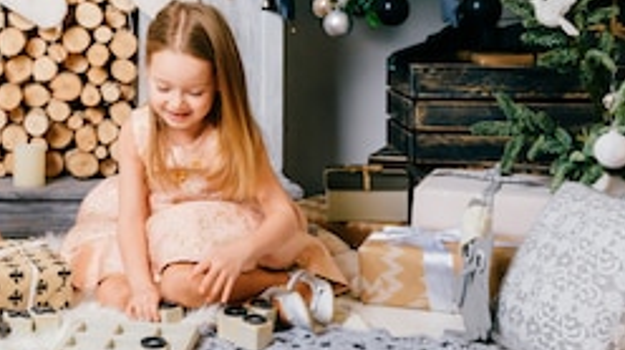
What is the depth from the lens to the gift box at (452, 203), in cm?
278.3
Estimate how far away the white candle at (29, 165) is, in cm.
325.2
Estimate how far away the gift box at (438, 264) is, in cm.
264.3
